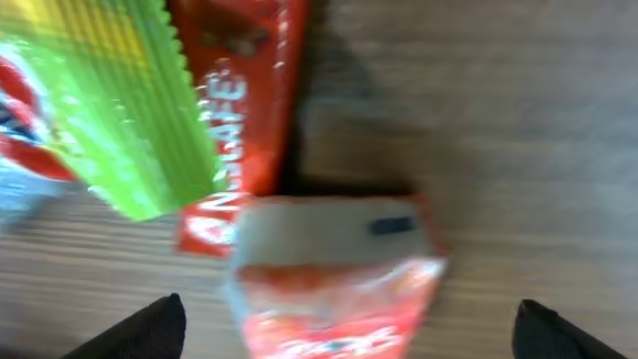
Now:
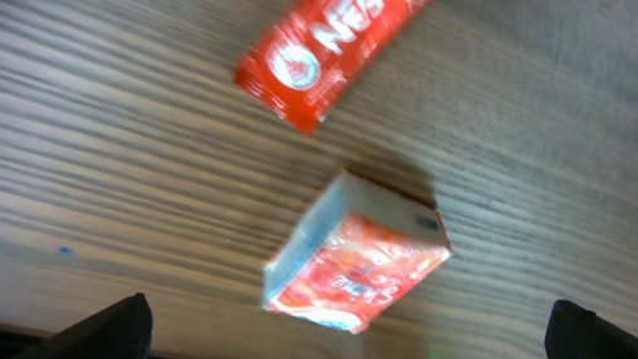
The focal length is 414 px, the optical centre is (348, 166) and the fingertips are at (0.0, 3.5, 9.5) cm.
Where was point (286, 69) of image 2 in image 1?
[208, 233]
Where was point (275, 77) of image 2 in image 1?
[206, 240]
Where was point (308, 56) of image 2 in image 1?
[215, 222]
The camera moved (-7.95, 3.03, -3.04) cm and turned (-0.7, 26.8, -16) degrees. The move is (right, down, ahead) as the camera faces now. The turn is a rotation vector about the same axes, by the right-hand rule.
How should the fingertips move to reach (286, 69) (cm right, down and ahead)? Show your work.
Same point in image 1: (208, 233)
Lens distortion: small
Without the rotation = (208, 233) rotated by (0.7, -26.8, 16) degrees = (-90, 161)
Shift in x = -90 - 286 = -376 px
Pixels from centre = -90 - 348 = -438 px
Depth = (focal length × move right - pixels from centre × move ahead) / shift = (414 × (-7.95) - (-438) × (-3.04)) / (-376) = (-3291.3 - 1331.52) / (-376) = -4622.82 / (-376) = 12.3 cm
Right of the camera = (x - centre x) × depth / focal length = (286 - 348) × 12.3 / 414 = -1.8 cm
Down from the camera = (y - centre y) × depth / focal length = (69 - 166) × 12.3 / 414 = -2.9 cm
From the fingertips = (right, down, depth) - fingertips = (-1.8, -2.9, 12.3) - (0.0, 3.5, 9.5) = (-1.8, -6.4, 2.8) cm
Between the fingers? no
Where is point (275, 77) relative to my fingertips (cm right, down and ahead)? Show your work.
Same point in image 1: (206, 240)
Lens distortion: small
Without the rotation = (206, 240) rotated by (0.7, -26.8, 16) degrees = (-97, 170)
Shift in x = -97 - 275 = -372 px
Pixels from centre = -97 - 348 = -445 px
Depth = (focal length × move right - pixels from centre × move ahead) / shift = (414 × (-7.95) - (-445) × (-3.04)) / (-372) = (-3291.3 - 1352.8) / (-372) = -4644.1 / (-372) = 12.5 cm
Right of the camera = (x - centre x) × depth / focal length = (275 - 348) × 12.5 / 414 = -2.2 cm
Down from the camera = (y - centre y) × depth / focal length = (77 - 166) × 12.5 / 414 = -2.7 cm
From the fingertips = (right, down, depth) - fingertips = (-2.2, -2.7, 12.5) - (0.0, 3.5, 9.5) = (-2.2, -6.2, 3.0) cm
Between the fingers? no
